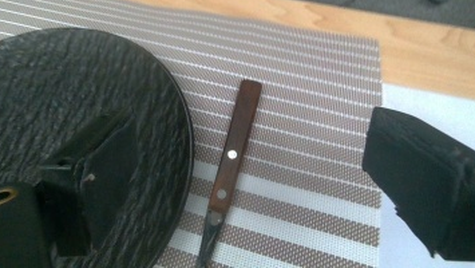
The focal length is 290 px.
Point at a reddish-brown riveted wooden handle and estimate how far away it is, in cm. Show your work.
Pixel: (250, 87)
Opposite edges: (218, 210), (252, 81)
Size in pixels = sqrt((252 - 218)^2 + (210 - 81)^2) = 133 px
Physical size ≈ 9.6 cm
Distance from the camera = focal length * physical size / size in pixels = 290 * 9.6 / 133 = 20.9 cm
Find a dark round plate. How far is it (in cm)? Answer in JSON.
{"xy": [26, 90], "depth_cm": 21.6}
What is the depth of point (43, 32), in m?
0.23
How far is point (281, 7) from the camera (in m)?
0.30
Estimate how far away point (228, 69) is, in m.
0.24
